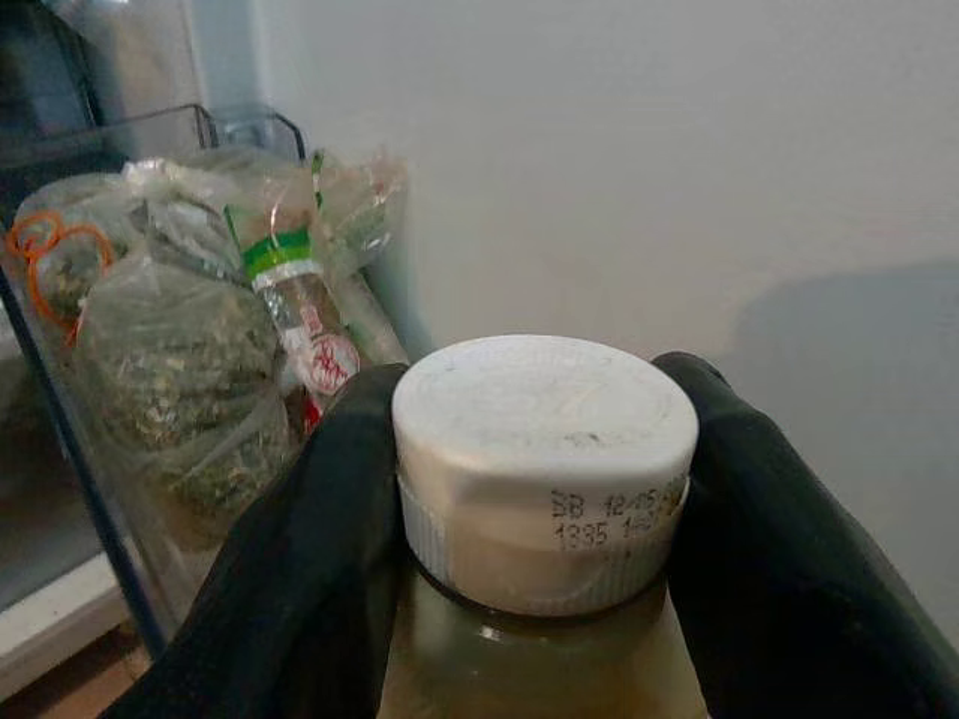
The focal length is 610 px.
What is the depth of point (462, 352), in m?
0.085
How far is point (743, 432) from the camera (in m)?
0.070
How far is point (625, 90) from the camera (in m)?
0.141
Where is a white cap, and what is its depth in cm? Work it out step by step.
Location: (544, 448)
Edges: (400, 475), (687, 475)
Span in the image = 687 - 400 = 287 px
Physical span ~ 3.1 cm
Distance from the camera = focal length * physical span / span in the image = 610 * 3.1 / 287 = 6.6 cm
